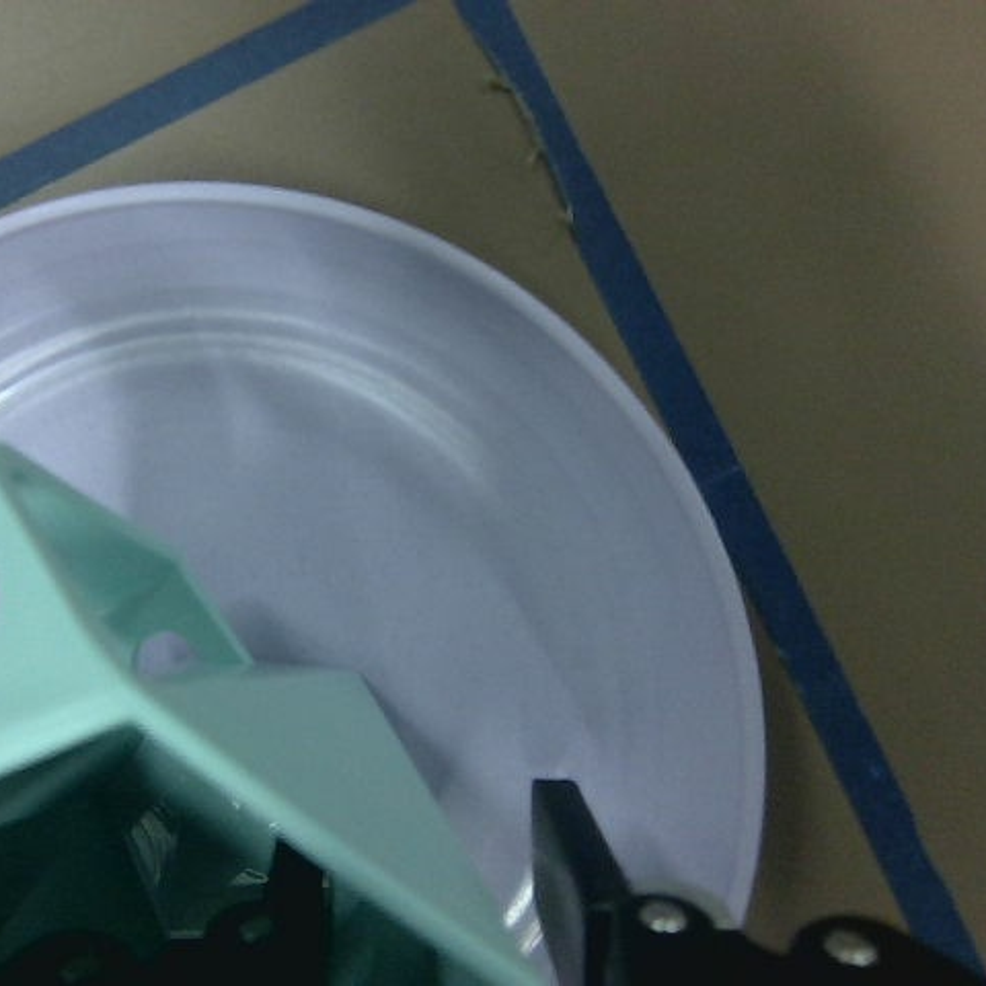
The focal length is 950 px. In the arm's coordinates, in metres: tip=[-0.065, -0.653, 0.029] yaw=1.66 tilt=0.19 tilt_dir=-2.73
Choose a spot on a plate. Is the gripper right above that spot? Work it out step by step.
Plate: pixel (413, 487)
Where the gripper would land: (430, 838)
Gap right in the picture ≈ -0.002 m
Gap up in the picture ≈ 0.060 m
Picture right, in the arm's axes = (cos(yaw), sin(yaw)) = (cos(1.66), sin(1.66)) = (-0.089, 0.996)
Picture up, in the arm's axes = (-sin(yaw), cos(yaw)) = (-0.996, -0.089)
Move = gap right × picture right + gap up × picture up = -0.002 × (-0.089, 0.996) + 0.060 × (-0.996, -0.089) = (-0.060, -0.007) m
New position = tip + move = (-0.065, -0.653) + (-0.060, -0.007) = (-0.125, -0.660) m
Length of the move = √((-0.060)² + (-0.007)²) = 0.060 m
Lined up (within 0.02 m)? 0.060 ≥ 0.02, so no
